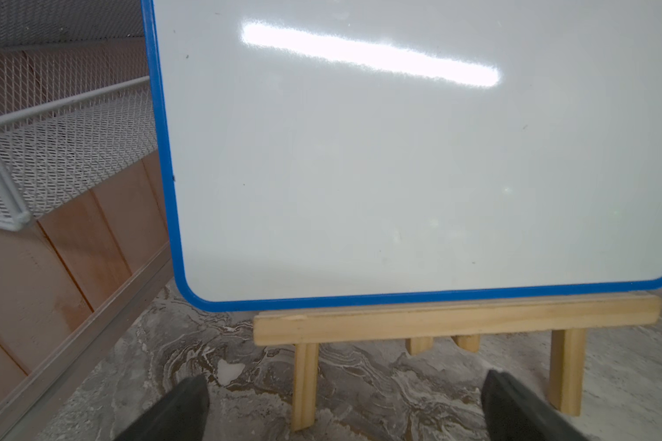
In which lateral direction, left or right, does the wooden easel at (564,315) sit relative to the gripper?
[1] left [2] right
2

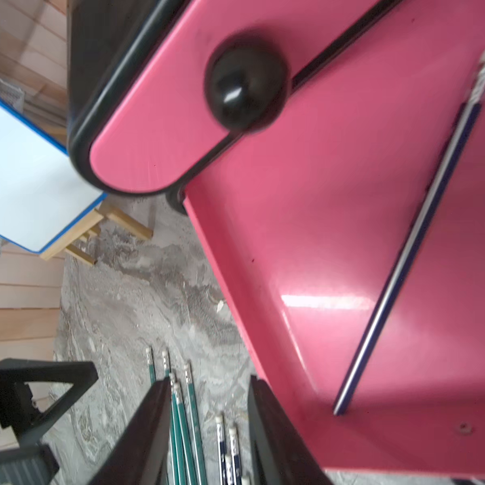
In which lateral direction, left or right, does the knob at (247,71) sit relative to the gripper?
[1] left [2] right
2

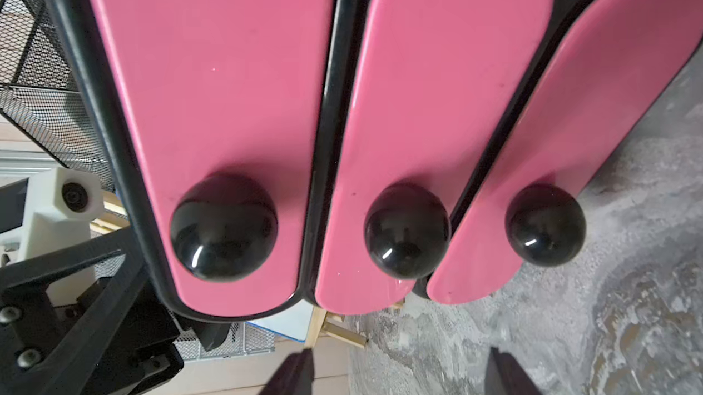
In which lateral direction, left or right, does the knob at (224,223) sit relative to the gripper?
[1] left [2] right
1

